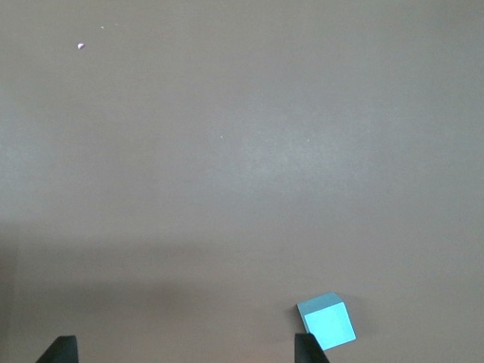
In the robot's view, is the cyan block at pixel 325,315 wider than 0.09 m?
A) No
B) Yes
A

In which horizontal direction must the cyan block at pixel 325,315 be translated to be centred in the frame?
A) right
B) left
B

